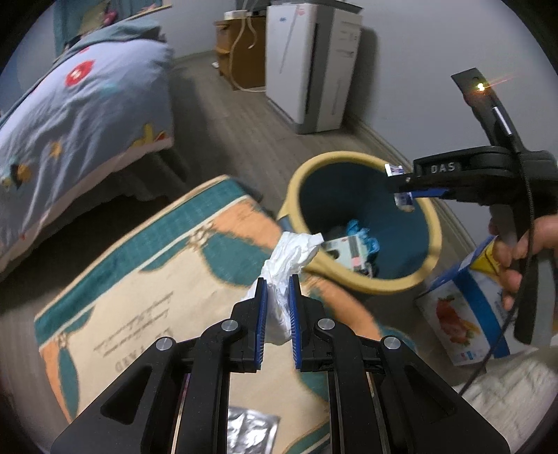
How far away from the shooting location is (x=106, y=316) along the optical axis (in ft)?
0.705

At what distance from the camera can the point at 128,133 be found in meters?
0.279

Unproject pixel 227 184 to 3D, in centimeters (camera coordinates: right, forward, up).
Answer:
(-8.6, 34.3, 7.7)

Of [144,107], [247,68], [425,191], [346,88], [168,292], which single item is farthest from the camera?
[247,68]

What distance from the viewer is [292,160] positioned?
74.1 cm

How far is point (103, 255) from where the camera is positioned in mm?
259

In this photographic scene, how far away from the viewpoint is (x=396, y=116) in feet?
2.078

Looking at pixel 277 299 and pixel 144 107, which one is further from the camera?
pixel 144 107

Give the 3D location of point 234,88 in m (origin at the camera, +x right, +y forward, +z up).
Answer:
(-0.282, 1.118, 0.892)

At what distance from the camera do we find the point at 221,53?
999 millimetres

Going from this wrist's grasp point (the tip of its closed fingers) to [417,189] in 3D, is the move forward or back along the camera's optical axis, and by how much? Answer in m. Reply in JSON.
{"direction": "forward", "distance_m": 0.035}

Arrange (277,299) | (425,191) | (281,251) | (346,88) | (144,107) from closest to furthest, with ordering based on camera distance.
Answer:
1. (277,299)
2. (281,251)
3. (425,191)
4. (144,107)
5. (346,88)

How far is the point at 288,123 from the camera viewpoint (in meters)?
0.872

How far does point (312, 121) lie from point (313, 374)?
2.836 feet

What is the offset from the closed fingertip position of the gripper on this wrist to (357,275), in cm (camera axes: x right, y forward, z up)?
(9.2, 10.6, -1.7)

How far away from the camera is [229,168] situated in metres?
0.706

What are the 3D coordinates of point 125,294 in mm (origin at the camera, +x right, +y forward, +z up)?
(-218, 237, -90)

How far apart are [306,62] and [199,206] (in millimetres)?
642

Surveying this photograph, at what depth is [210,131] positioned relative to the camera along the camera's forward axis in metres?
0.840

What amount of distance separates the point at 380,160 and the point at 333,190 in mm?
110

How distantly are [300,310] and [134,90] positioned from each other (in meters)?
0.404

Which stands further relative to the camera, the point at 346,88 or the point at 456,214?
the point at 346,88

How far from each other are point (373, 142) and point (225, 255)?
809mm

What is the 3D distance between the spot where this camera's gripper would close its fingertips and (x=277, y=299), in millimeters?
8

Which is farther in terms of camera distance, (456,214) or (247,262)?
(456,214)

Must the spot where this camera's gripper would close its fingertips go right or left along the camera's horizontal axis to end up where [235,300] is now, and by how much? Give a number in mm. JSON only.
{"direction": "left", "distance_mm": 52}

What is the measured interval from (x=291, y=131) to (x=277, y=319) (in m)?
0.875
